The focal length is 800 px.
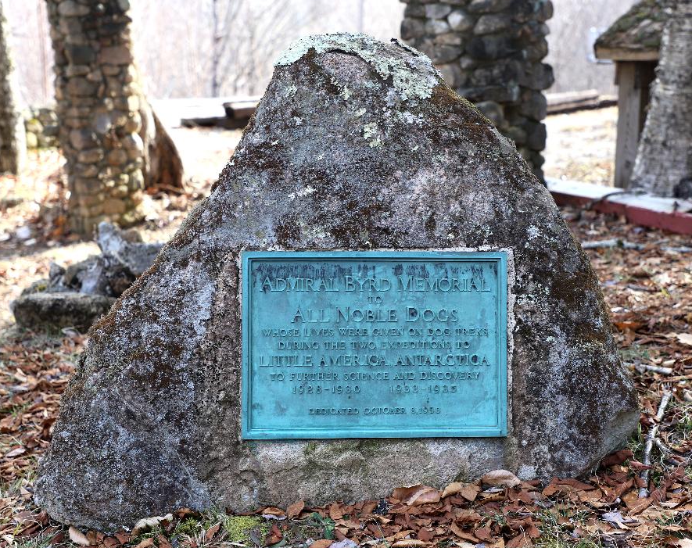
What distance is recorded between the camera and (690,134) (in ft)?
24.5

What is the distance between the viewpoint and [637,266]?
572 cm

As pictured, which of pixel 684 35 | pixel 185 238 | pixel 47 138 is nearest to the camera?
pixel 185 238

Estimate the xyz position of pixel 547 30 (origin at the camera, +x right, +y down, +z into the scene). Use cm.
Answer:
(212, -256, 843)

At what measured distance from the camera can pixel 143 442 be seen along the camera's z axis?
295 centimetres

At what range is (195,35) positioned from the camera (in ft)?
130

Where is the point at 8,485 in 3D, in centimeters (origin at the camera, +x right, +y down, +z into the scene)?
(-143, 90, 340)

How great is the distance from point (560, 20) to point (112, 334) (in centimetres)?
4434

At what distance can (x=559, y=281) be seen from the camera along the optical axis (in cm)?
295

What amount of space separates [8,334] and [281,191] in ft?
10.9

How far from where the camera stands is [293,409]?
118 inches

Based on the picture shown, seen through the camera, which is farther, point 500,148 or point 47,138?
point 47,138

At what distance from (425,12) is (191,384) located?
20.2 ft

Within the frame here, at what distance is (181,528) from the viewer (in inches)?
115

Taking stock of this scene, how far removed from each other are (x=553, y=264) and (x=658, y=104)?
531 cm

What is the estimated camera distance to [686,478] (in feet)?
10.0

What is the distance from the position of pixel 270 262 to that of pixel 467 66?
5773 millimetres

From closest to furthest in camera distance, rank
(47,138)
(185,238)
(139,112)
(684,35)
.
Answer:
1. (185,238)
2. (684,35)
3. (139,112)
4. (47,138)

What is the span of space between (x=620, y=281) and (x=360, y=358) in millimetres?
3071

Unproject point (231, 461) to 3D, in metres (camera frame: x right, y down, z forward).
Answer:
(-0.42, 0.70, 2.98)

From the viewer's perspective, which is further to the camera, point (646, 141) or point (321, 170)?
point (646, 141)

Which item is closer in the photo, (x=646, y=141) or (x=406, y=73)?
(x=406, y=73)

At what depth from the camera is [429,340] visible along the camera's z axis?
2.99 metres
